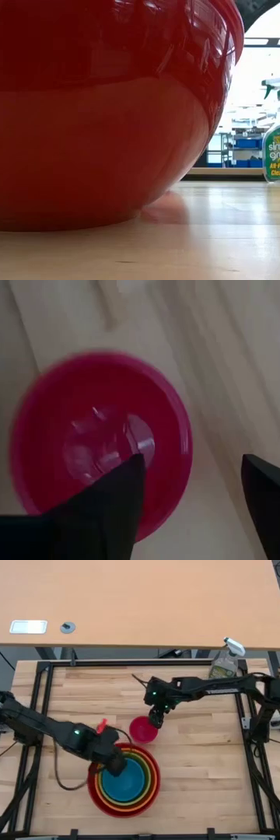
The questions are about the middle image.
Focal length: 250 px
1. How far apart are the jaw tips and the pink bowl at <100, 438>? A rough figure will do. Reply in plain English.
From the fingertips, the distance to the pink bowl at <100, 438> comes to 10 centimeters.
